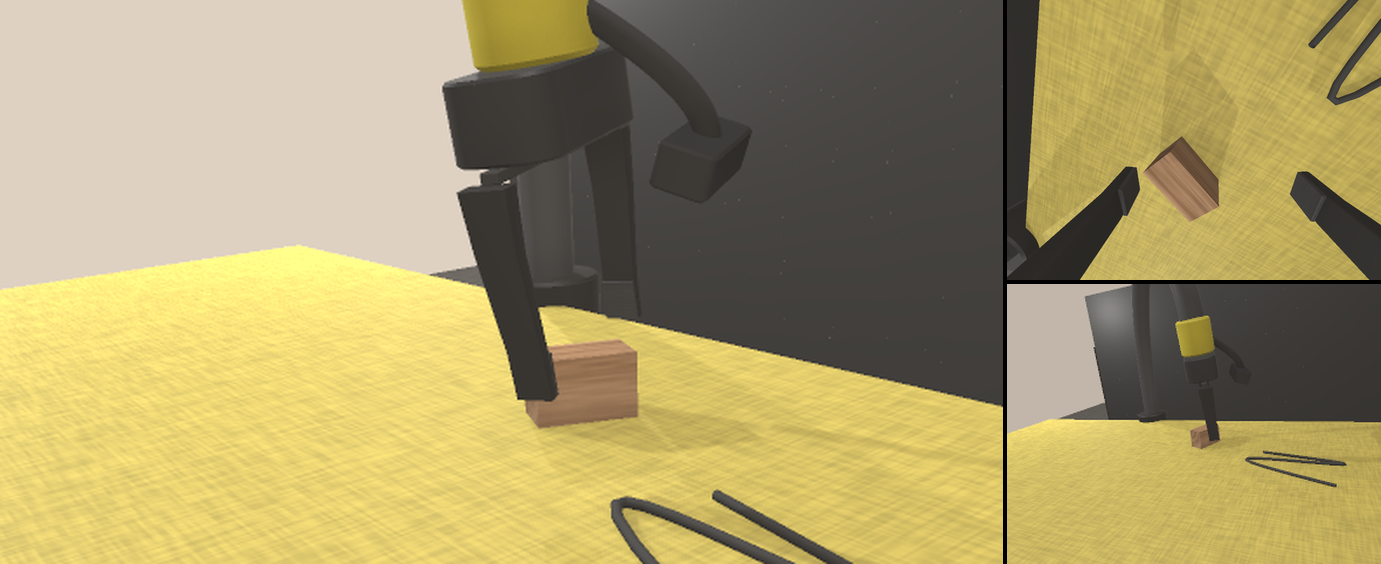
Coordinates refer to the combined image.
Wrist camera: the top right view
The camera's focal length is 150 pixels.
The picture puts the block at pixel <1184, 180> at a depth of 11.6 centimetres.
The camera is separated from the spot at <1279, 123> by 12.9 centimetres.
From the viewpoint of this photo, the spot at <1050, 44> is 13.6 centimetres away.
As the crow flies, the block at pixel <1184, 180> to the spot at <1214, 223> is 9.2 centimetres.
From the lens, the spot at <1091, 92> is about 14.4 centimetres away.
